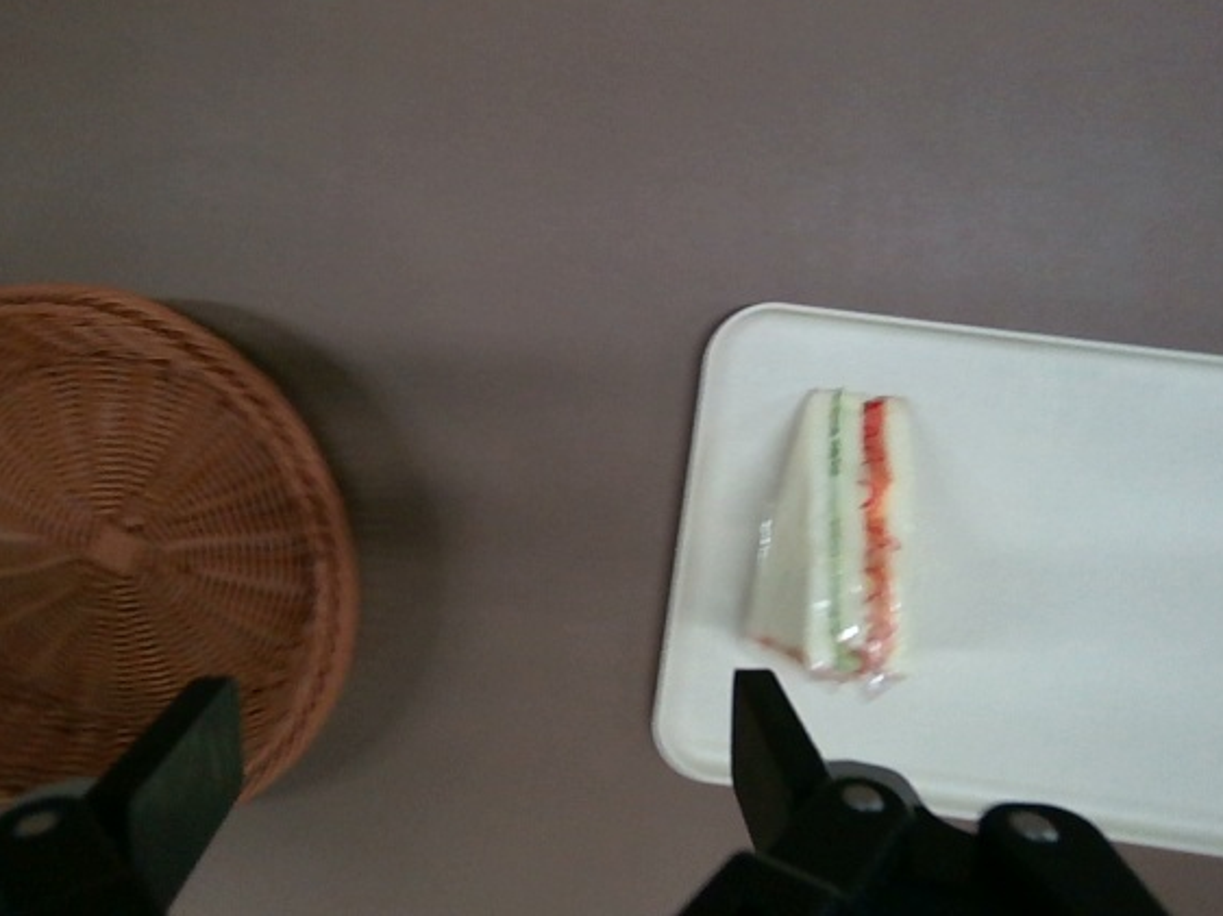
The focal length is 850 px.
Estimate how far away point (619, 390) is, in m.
0.448
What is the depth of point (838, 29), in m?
0.412
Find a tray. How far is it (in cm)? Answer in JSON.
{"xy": [1110, 525], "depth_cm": 43.5}
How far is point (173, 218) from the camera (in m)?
0.452
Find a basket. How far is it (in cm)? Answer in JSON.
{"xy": [88, 525], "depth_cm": 47.1}
